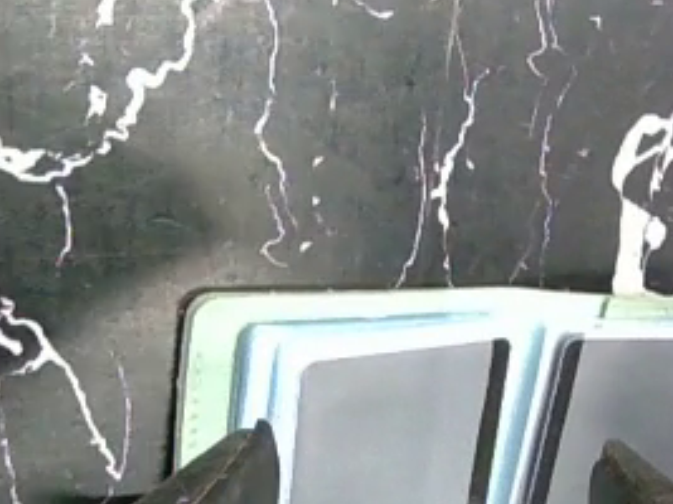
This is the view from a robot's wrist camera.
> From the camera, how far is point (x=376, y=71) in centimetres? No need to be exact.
about 19 centimetres
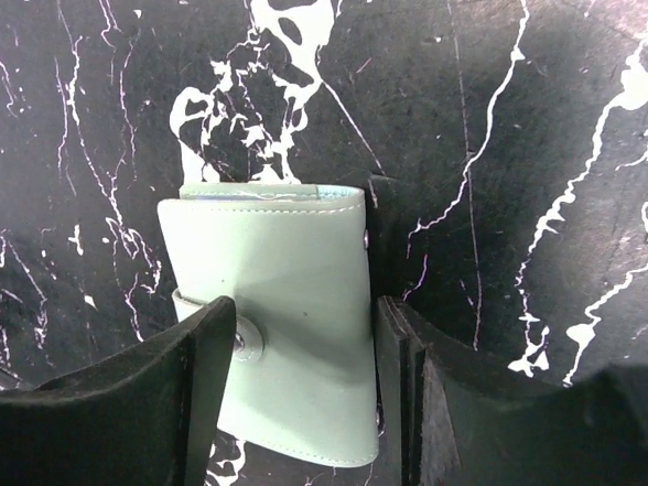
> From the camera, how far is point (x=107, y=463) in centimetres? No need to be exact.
about 6 centimetres
